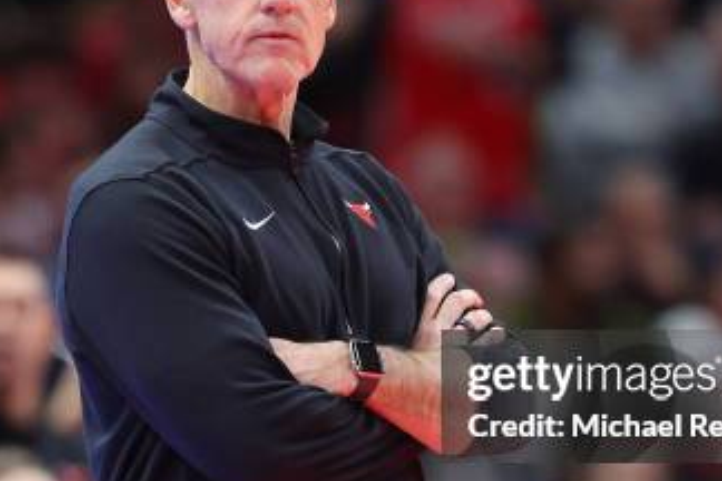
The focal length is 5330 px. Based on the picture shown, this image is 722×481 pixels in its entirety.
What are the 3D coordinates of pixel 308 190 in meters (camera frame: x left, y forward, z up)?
(0.09, 8.84, 0.08)

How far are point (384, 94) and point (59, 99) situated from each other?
205 cm

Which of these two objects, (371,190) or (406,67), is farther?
(406,67)

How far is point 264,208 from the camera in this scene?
863 centimetres

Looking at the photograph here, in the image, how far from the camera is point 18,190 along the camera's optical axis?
2308cm

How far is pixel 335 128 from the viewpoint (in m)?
24.9

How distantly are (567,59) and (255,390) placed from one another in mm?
18874

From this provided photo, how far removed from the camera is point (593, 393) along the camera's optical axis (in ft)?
29.2

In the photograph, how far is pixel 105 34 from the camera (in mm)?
26070

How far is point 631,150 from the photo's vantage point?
25590 millimetres

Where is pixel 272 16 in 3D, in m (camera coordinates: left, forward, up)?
(0.14, 8.55, 0.36)

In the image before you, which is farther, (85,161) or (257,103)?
(85,161)

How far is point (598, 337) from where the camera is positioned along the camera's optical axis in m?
9.00

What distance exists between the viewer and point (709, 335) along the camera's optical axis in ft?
30.3

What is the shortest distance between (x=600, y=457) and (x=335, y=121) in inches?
635

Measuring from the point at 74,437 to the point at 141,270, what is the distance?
25.4 feet

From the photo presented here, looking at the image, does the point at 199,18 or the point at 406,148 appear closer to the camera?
the point at 199,18

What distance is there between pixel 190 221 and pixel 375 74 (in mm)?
17204

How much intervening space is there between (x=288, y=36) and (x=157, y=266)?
502 millimetres

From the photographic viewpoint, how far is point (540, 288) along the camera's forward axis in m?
22.8

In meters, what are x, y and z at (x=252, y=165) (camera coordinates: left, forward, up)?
(0.18, 8.73, 0.12)
